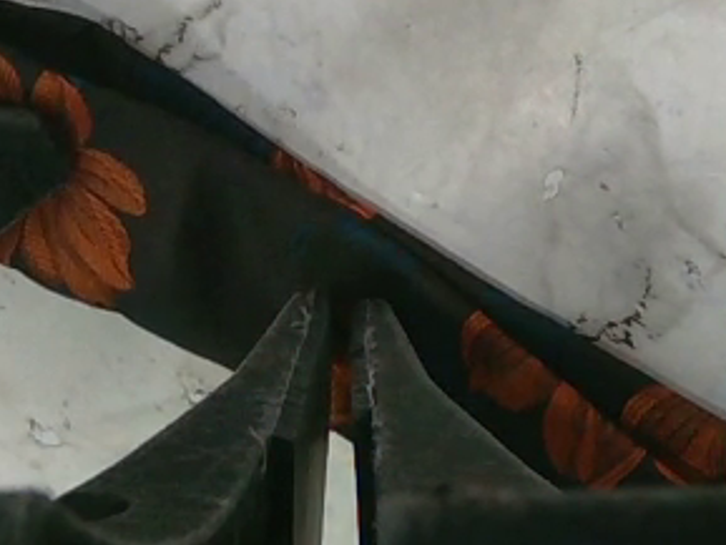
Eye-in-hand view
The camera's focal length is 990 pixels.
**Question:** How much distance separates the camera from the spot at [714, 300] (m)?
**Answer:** roughly 0.130 m

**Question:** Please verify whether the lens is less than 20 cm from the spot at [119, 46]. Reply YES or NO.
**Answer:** YES

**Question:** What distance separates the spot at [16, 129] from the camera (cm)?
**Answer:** roughly 13.6 cm

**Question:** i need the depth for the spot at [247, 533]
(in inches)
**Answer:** roughly 3.3 in

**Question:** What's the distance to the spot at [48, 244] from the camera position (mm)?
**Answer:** roughly 162 mm

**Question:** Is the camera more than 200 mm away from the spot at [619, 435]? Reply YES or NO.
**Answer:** NO

